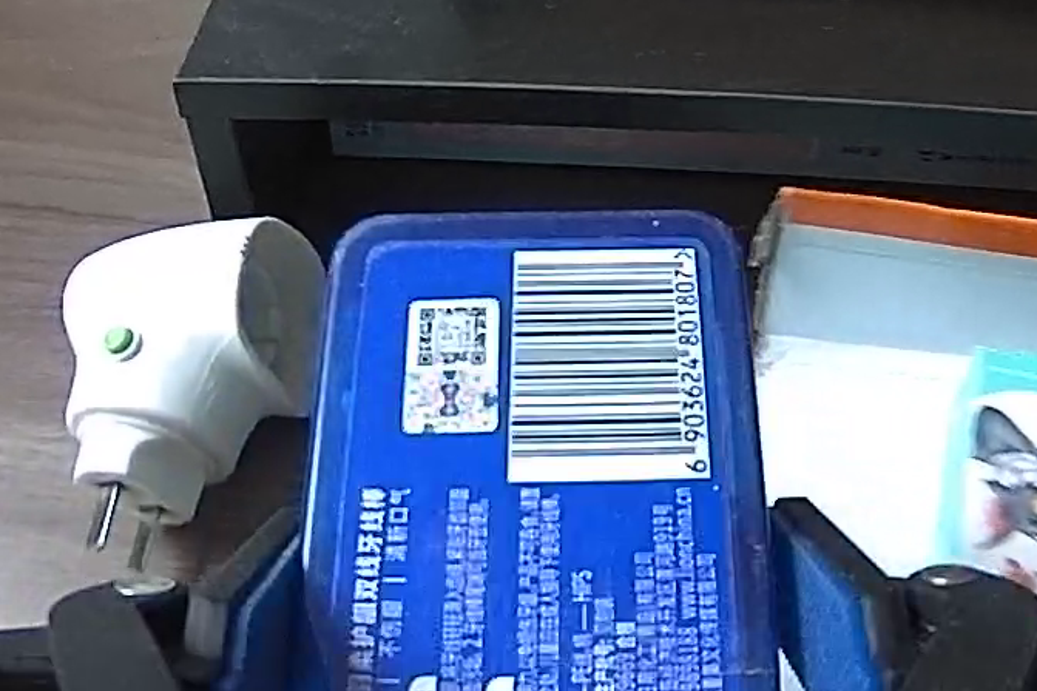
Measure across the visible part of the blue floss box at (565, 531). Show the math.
True size ≈ 5.1 cm
Edges: (305, 534), (768, 529)
Size in the image = √((768 − 305)² + (534 − 529)²) = 463 px
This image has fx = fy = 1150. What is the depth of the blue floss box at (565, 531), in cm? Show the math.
Depth = focal length × true size / size in the image = 1150 × 5.1 / 463 = 12.7 cm
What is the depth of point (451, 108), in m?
0.260
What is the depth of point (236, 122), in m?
0.266
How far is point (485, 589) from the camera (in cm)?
11.9
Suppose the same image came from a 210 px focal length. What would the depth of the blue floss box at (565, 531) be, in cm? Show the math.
Depth = focal length × true size / size in the image = 210 × 5.1 / 463 = 2.3 cm
